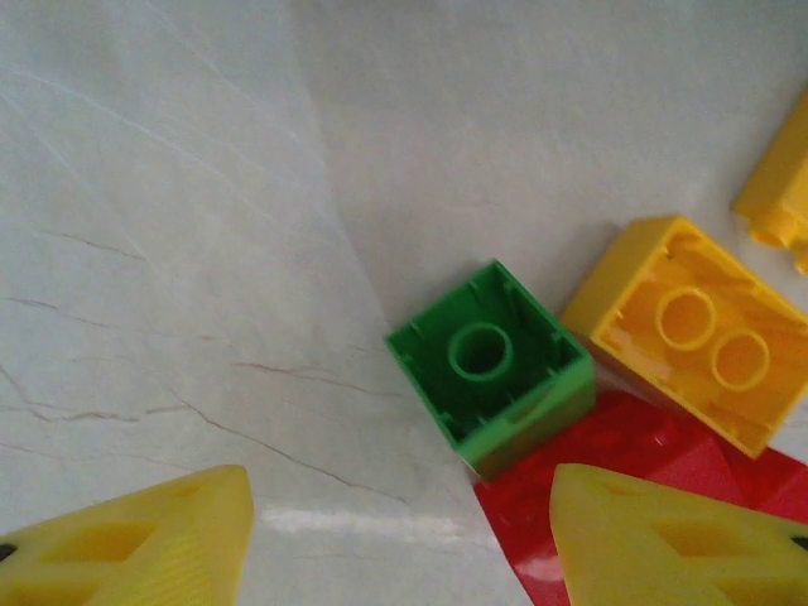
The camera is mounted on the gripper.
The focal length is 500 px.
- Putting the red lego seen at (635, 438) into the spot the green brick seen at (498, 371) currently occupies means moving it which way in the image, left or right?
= left
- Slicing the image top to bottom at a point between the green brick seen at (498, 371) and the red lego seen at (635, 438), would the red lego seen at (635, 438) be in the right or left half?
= right
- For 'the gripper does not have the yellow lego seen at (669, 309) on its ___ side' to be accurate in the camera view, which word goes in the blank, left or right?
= left
